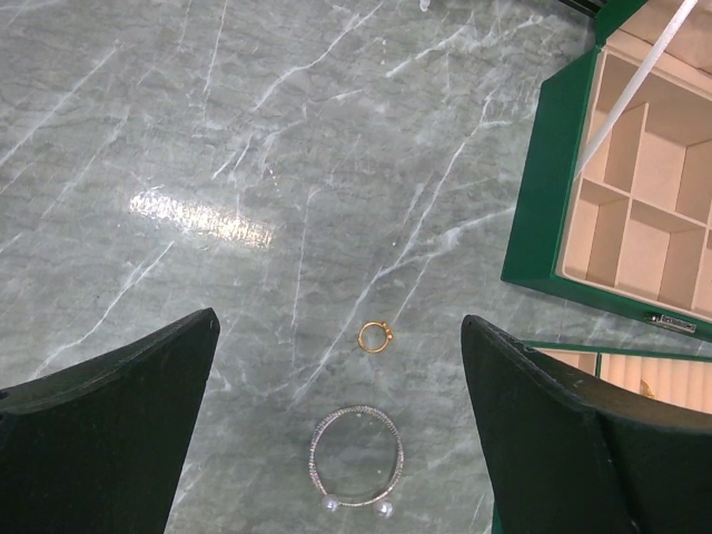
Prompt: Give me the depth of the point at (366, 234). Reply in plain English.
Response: The point at (366, 234) sits about 31.7 centimeters away.

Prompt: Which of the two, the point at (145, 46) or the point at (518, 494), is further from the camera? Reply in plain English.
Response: The point at (145, 46) is more distant.

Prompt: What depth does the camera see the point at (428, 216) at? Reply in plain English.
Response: 33.0 centimeters from the camera.

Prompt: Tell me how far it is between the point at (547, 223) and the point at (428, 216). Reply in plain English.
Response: It comes to 8.4 centimeters.

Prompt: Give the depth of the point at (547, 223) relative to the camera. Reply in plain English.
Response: That's 30.6 centimeters.

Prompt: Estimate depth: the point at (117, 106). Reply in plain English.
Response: Its depth is about 27.9 centimeters.

